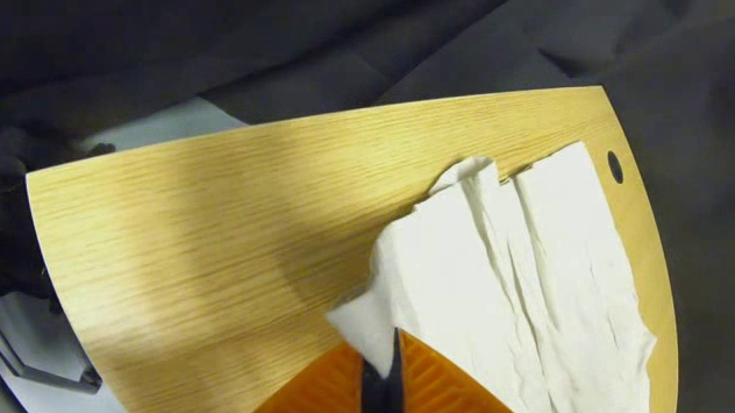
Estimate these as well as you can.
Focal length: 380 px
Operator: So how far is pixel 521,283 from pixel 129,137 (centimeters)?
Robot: 89.4
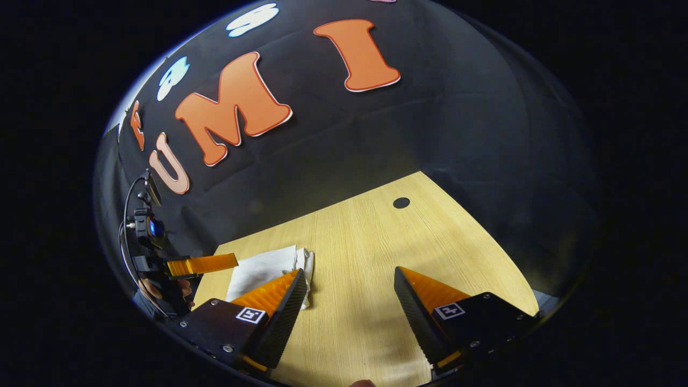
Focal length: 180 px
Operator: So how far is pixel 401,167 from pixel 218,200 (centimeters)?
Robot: 71.4
